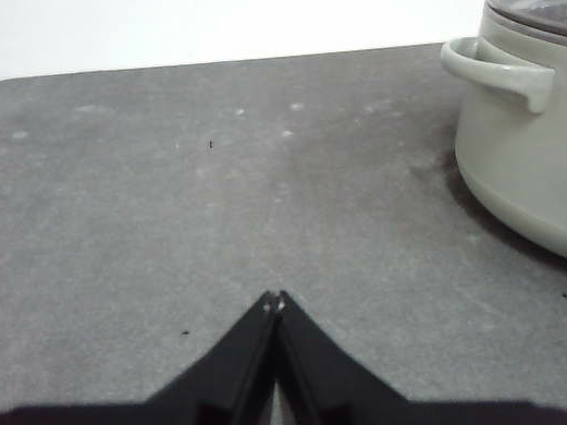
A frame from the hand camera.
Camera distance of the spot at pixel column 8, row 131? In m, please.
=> The estimated depth of the spot at pixel column 8, row 131 from the camera is 0.529 metres.
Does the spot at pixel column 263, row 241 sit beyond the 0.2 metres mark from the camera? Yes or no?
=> Yes
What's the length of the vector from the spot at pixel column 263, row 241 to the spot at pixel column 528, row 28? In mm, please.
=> The spot at pixel column 528, row 28 lies at a distance from the spot at pixel column 263, row 241 of about 202 millimetres.
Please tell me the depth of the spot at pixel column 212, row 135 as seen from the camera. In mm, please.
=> The spot at pixel column 212, row 135 appears at a camera distance of 494 millimetres.
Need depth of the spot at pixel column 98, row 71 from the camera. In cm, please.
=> The camera sees the spot at pixel column 98, row 71 at a depth of 69.7 centimetres.
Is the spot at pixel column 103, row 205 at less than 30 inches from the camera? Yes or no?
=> Yes
